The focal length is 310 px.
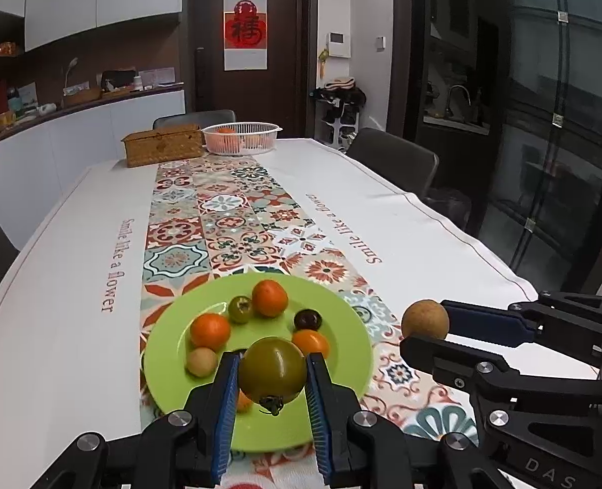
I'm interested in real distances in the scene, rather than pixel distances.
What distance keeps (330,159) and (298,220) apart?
466 millimetres

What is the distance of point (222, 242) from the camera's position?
47.1cm

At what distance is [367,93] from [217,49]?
1.133 metres

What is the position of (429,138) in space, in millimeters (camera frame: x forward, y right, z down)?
(2029, 945, -795)

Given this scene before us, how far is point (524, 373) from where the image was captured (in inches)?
10.71

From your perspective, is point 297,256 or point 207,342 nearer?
point 207,342

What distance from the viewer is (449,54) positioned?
224.5 centimetres

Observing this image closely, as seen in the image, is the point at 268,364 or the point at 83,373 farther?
the point at 83,373

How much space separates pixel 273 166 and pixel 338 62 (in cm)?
178.0

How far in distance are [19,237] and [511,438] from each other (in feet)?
5.243

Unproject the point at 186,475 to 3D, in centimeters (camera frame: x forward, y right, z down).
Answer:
(5.6, -2.7, 5.7)

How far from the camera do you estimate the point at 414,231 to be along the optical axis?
546 millimetres

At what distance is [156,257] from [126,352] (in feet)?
0.609

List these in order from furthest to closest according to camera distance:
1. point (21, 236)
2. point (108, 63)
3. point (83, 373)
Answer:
1. point (108, 63)
2. point (21, 236)
3. point (83, 373)

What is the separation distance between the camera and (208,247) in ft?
1.497

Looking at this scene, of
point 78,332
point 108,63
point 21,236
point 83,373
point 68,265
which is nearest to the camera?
point 83,373

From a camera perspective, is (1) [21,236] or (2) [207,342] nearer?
(2) [207,342]

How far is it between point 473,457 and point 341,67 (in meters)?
2.534

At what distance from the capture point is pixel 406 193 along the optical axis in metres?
0.712

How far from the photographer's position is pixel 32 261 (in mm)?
402

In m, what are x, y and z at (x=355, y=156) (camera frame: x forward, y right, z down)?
(0.946, 0.174, -0.283)

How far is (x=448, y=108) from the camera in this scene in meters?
2.510

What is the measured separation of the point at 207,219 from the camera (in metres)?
0.542
